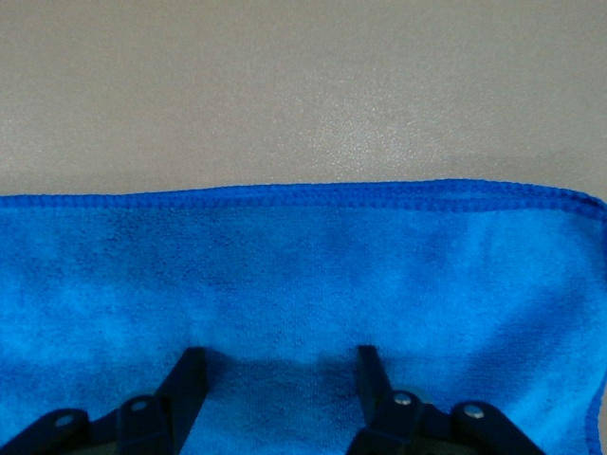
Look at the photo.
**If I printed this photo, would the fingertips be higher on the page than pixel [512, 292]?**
No.

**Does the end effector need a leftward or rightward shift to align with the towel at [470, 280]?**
Right, that's it.

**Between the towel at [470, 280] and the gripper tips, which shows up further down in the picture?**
In the picture, the gripper tips appear further down.

